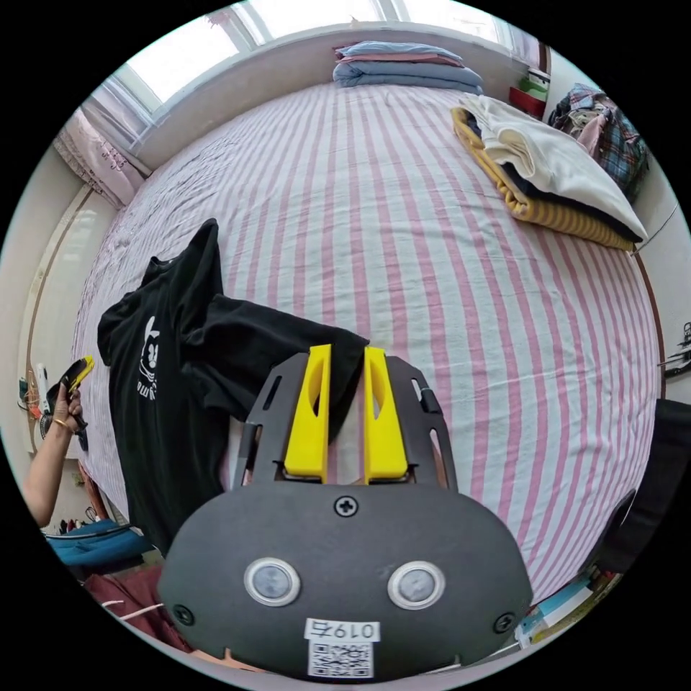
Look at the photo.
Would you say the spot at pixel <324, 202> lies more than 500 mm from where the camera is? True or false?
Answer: False
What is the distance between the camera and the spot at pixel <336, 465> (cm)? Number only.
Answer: 20.4
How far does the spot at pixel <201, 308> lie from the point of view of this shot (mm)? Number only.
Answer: 254
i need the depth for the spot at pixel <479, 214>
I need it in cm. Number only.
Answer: 21.9
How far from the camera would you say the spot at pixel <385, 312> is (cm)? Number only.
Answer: 22.2
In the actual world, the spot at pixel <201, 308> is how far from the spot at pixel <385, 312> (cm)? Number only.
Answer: 26.6
